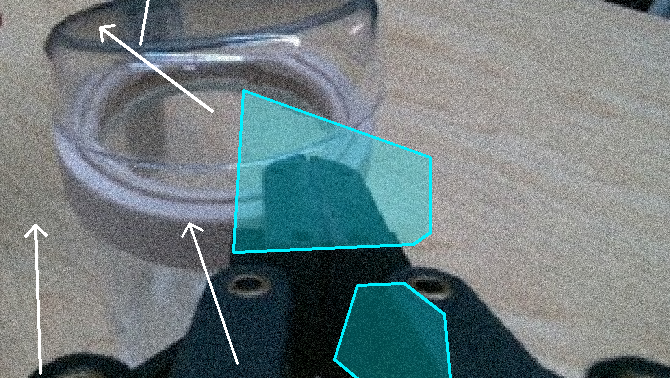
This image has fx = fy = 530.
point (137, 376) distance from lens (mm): 61
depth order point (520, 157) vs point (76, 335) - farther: point (520, 157)
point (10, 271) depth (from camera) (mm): 190
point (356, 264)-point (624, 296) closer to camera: point (356, 264)
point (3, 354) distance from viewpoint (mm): 166
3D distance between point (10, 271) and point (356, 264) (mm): 172
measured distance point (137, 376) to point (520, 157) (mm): 256
